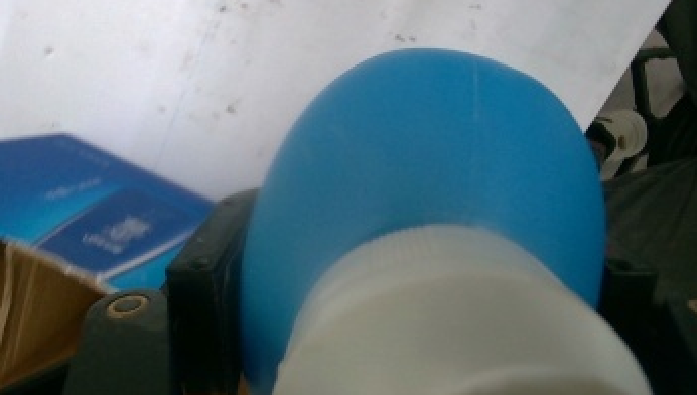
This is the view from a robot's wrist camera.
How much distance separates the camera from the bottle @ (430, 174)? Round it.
8 centimeters or so.

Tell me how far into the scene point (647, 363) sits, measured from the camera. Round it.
Somewhere near 8 centimeters.

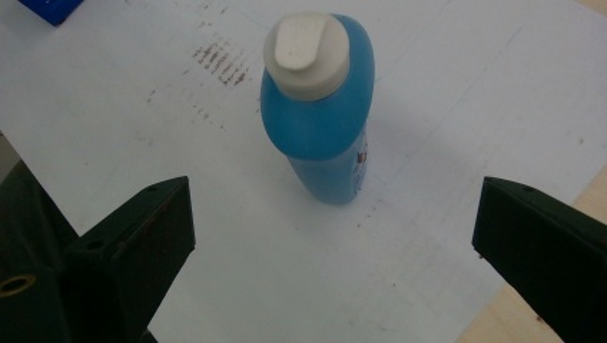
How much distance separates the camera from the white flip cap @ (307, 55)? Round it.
11 centimeters or so.

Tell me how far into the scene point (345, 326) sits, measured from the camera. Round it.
Somewhere near 26 centimeters.

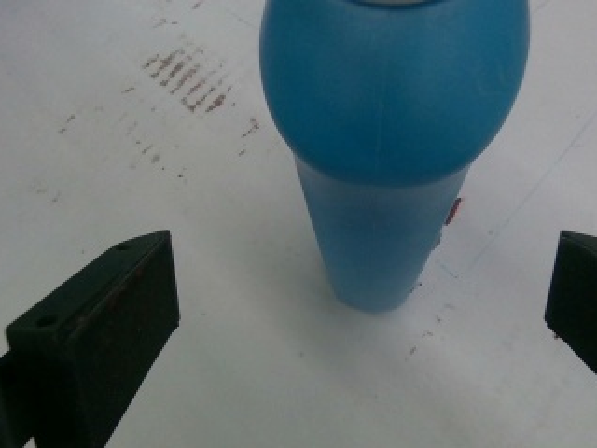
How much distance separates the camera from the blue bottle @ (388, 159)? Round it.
7 centimeters or so.

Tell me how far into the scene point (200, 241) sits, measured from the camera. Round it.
Somewhere near 24 centimeters.

